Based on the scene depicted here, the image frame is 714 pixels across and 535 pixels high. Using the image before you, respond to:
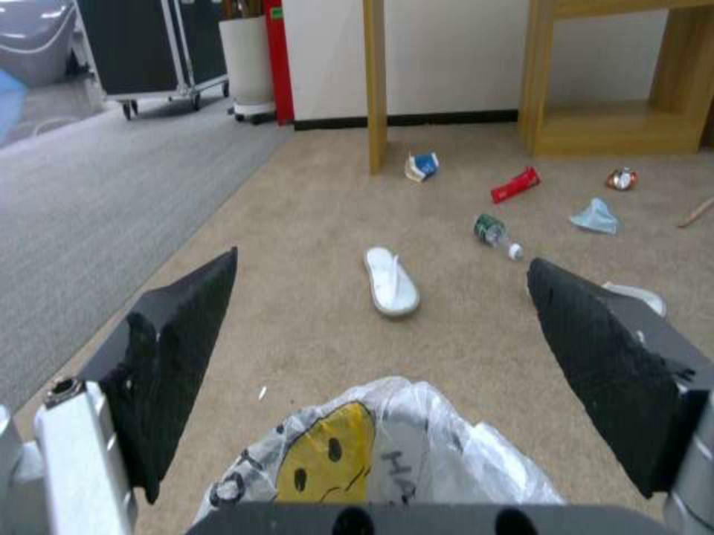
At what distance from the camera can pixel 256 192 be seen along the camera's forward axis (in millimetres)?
1475

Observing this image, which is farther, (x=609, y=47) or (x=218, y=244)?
(x=609, y=47)

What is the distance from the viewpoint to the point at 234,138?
217.2 centimetres

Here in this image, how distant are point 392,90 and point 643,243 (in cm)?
135.8

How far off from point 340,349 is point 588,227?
2.505 feet

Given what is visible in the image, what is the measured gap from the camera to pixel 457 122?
1.95 meters

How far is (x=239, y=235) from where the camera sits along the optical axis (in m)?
1.20

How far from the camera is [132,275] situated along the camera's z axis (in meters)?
1.08

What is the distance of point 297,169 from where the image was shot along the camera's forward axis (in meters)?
1.65

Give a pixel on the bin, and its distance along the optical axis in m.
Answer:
(416, 439), 0.290 m

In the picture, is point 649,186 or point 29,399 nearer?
point 29,399

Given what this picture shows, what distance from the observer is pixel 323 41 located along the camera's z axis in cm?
194.4

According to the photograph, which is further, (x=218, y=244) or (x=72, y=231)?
(x=72, y=231)

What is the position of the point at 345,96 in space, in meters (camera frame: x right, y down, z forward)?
(-0.074, -0.728, 2.016)

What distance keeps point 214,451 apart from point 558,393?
1.972ft

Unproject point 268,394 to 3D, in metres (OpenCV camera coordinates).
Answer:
(-0.173, 0.179, 0.695)

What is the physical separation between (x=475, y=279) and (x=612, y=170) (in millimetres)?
806

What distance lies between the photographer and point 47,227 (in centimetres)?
142.4
